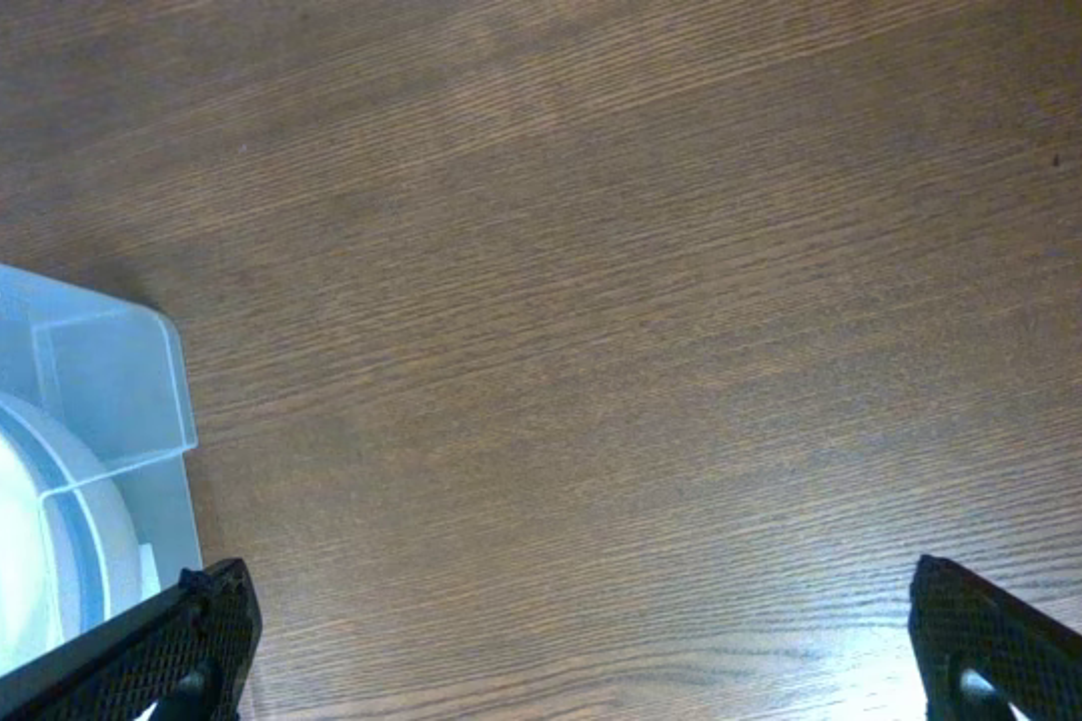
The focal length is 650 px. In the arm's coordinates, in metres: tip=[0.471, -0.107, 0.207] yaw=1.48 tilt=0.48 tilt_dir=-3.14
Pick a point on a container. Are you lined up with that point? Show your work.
Container: pixel (65, 431)
Spot straight below the gripper: (593, 454)
Gap right in the picture ≈ -0.245 m
Gap up in the picture ≈ 0.009 m
Picture right, in the arm's axes = (cos(yaw), sin(yaw)) = (cos(1.48), sin(1.48)) = (0.091, 0.996)
Picture up, in the arm's axes = (-sin(yaw), cos(yaw)) = (-0.996, 0.091)
Move = gap right × picture right + gap up × picture up = -0.245 × (0.091, 0.996) + 0.009 × (-0.996, 0.091) = (-0.031, -0.243) m
Goal = tip + move = (0.471, -0.107) + (-0.031, -0.243) = (0.440, -0.350) m
Length of the move = √((-0.031)² + (-0.243)²) = 0.245 m
Lined up (within 0.02 m)? 0.245 ≥ 0.02, so no
